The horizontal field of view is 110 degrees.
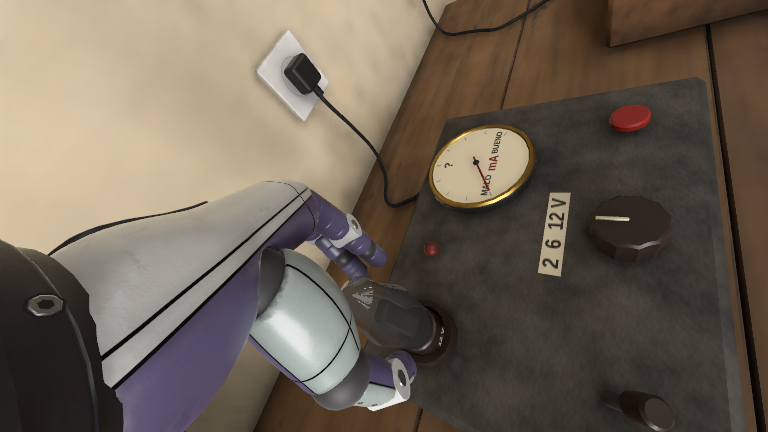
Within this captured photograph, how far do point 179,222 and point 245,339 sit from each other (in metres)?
0.032

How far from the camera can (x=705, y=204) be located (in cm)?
17.1

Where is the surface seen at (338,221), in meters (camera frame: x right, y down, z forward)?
(-0.025, 0.003, 0.149)

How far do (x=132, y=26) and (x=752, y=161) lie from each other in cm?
56.6

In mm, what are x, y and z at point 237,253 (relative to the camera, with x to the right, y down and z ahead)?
(-36, 9, 67)

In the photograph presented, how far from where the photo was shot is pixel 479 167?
0.258 metres

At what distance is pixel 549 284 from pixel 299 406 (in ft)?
1.091

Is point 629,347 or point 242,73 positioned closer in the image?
point 629,347

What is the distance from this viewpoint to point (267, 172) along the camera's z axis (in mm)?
359

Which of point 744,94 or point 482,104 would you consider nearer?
point 744,94

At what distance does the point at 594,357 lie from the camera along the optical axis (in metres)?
0.162

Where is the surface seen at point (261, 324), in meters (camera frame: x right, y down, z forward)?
(-0.033, 0.029, 0.074)

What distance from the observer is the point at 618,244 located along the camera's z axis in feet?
0.536

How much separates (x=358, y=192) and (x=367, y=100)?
0.558 feet

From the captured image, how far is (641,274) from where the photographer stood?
17.0 centimetres

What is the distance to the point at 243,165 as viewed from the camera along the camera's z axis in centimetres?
33.5

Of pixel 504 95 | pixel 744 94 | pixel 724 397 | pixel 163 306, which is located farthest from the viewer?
pixel 504 95

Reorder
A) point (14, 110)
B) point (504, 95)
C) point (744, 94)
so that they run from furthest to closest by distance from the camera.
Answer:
point (504, 95)
point (744, 94)
point (14, 110)

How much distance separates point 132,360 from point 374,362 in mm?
81

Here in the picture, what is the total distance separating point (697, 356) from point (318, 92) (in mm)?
428

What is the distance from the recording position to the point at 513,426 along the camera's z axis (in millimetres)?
165

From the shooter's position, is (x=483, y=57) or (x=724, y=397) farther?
(x=483, y=57)

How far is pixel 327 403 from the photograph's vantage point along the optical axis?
90 millimetres
